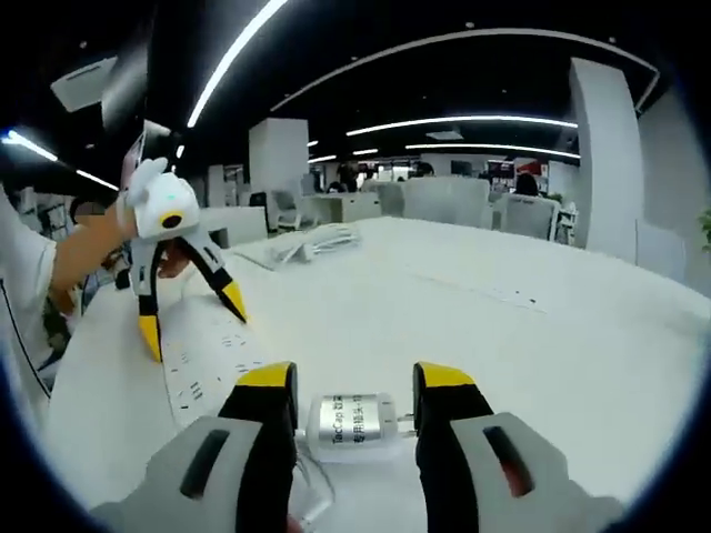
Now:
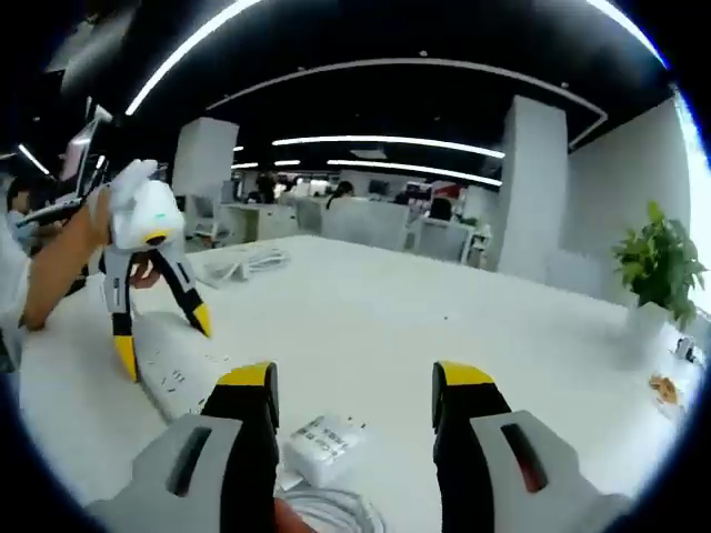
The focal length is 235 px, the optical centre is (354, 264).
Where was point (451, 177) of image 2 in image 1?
[529, 152]
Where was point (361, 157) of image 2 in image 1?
[438, 139]
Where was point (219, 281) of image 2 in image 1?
[280, 264]
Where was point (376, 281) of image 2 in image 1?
[454, 259]
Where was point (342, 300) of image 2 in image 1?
[412, 279]
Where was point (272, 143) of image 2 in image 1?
[346, 134]
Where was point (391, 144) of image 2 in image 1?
[464, 124]
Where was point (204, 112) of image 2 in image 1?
[269, 113]
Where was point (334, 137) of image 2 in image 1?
[405, 121]
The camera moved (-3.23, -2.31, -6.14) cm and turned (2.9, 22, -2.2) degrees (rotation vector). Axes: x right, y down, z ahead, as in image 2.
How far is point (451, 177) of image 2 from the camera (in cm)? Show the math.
Match in image 1: (529, 152)
Lens distortion: too large to triangulate
Depth: about 436.3 cm
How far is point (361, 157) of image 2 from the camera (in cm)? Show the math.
Match in image 1: (438, 139)
Lens distortion: too large to triangulate
Depth: about 472.6 cm
